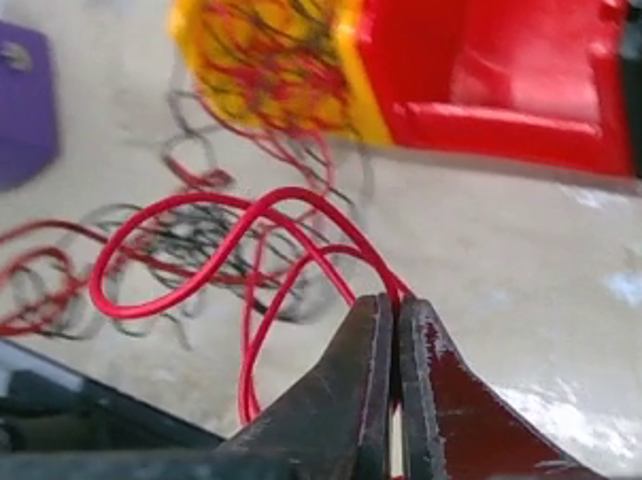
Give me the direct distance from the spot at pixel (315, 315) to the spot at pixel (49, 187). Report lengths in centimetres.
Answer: 26.1cm or so.
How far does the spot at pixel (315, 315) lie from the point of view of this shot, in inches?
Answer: It's 18.5in away.
